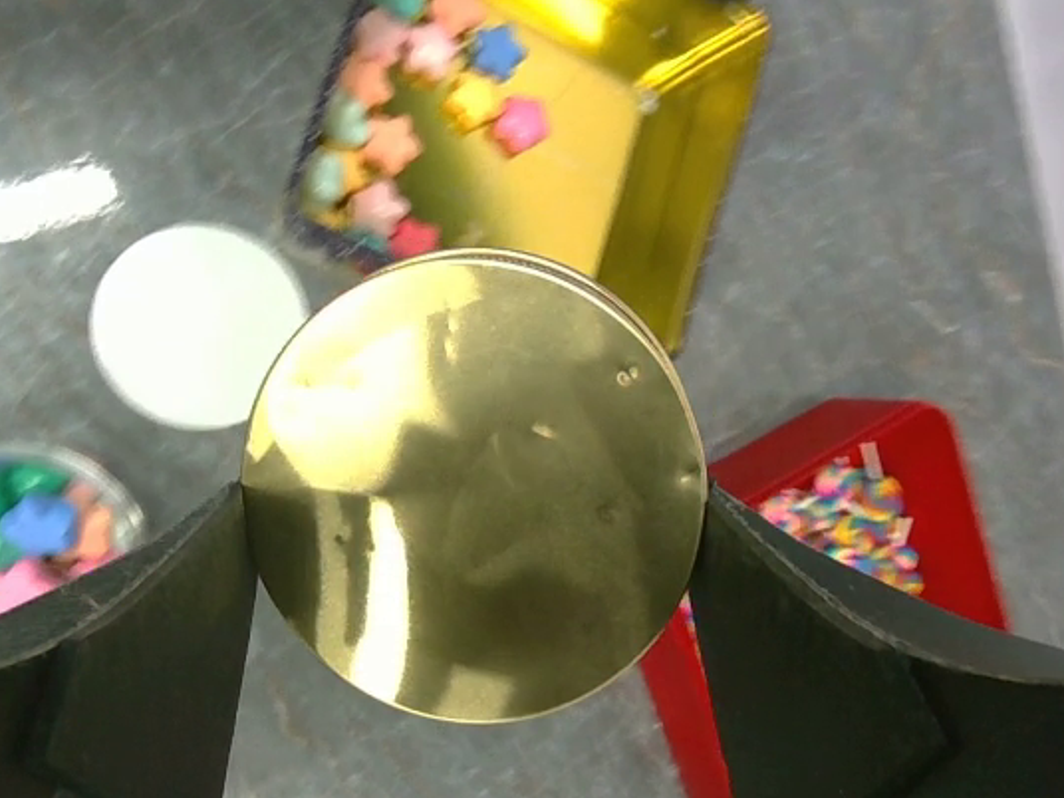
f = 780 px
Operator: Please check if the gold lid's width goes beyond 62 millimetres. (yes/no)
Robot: Yes
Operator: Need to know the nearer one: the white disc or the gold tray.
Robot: The white disc
